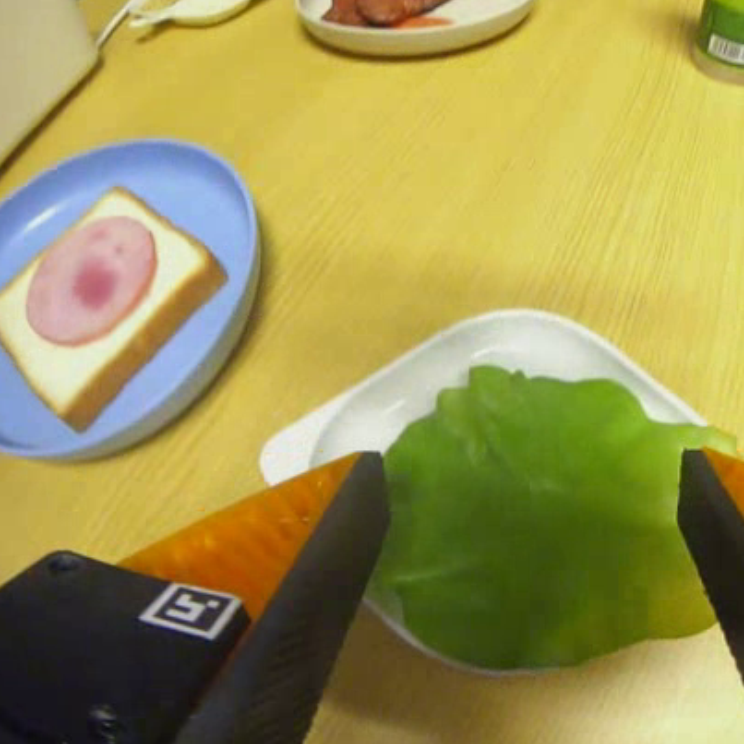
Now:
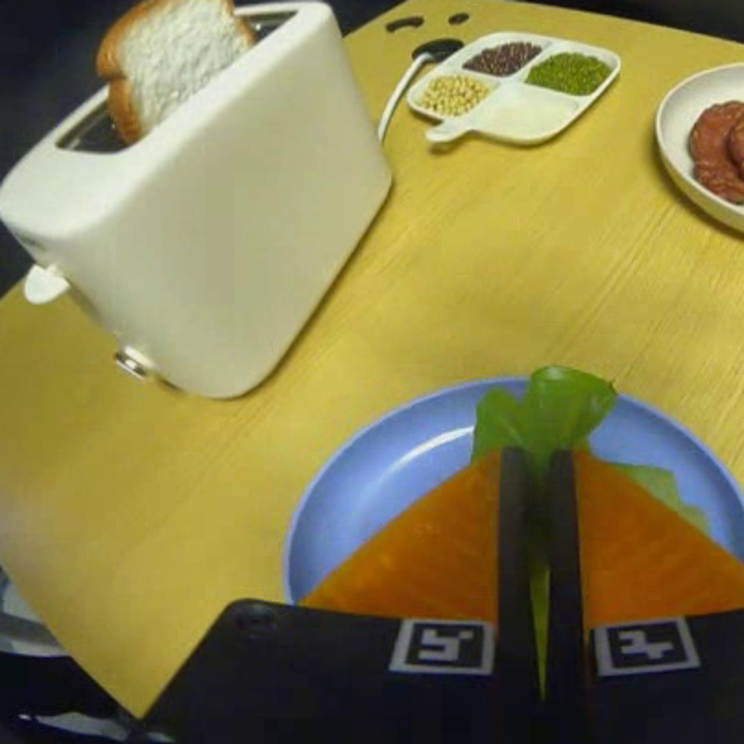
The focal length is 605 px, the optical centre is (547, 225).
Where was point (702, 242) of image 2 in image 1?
[318, 65]
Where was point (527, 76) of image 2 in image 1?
out of view
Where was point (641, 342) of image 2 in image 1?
[238, 134]
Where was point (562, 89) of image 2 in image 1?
out of view
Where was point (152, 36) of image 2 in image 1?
out of view
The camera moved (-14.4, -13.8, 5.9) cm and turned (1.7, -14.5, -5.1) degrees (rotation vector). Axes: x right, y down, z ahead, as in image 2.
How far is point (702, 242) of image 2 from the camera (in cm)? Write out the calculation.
Same point in image 1: (318, 65)
Lens distortion: too large to triangulate
Depth ~ 36.8 cm
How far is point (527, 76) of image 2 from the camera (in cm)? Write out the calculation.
Same point in image 1: out of view, so can't triangulate
Depth ~ 50.3 cm
